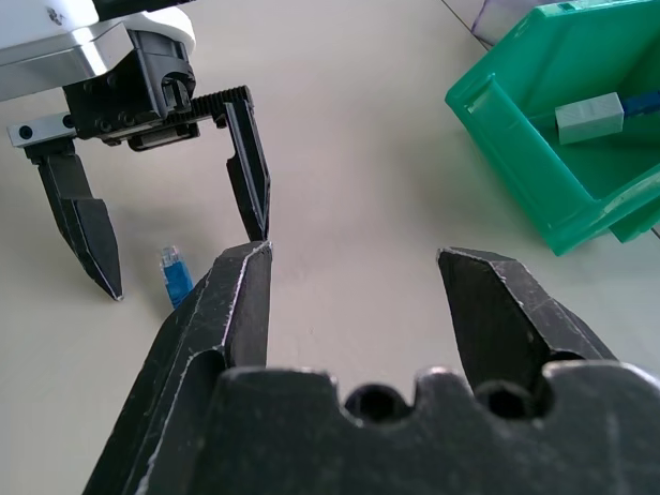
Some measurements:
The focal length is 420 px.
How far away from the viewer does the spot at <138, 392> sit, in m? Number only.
0.061
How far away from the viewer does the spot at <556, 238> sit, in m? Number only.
0.218
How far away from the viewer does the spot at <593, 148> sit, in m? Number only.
0.279
